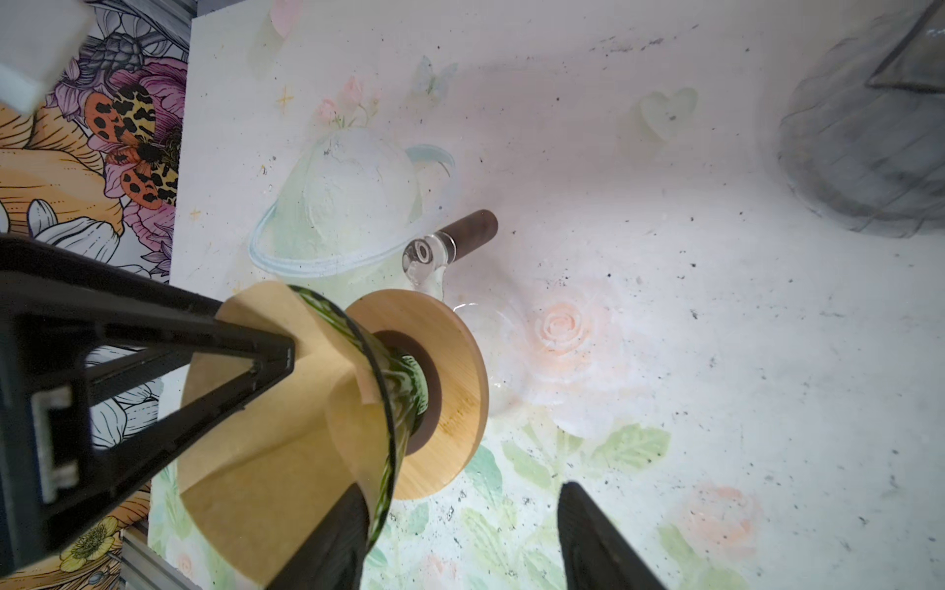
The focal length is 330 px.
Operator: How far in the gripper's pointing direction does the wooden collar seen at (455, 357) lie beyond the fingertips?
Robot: ~6.8 centimetres
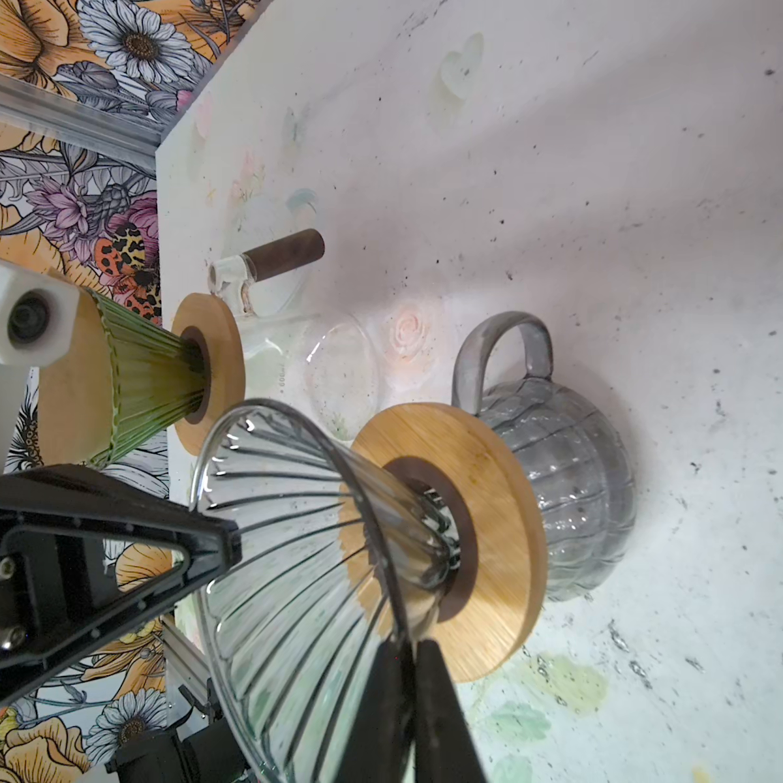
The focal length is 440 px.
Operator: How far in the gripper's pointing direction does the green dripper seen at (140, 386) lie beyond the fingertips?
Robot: ~15.2 centimetres
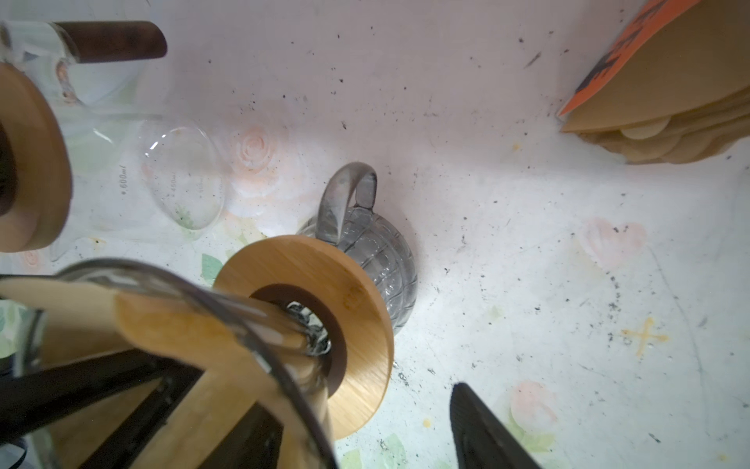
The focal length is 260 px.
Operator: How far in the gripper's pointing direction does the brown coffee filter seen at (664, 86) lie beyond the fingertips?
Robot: ~7.9 centimetres
